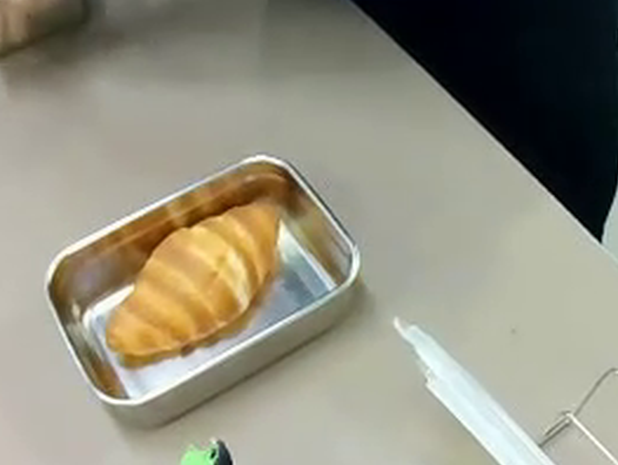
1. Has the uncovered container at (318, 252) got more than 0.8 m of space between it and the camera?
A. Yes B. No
B. No
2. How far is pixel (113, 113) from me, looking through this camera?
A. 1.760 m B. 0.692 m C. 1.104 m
B. 0.692 m
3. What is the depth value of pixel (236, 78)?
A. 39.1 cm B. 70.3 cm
B. 70.3 cm
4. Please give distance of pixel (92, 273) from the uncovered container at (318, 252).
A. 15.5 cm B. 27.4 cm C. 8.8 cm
A. 15.5 cm
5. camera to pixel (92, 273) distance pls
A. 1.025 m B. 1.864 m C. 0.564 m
C. 0.564 m
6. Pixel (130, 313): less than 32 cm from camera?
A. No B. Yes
A. No
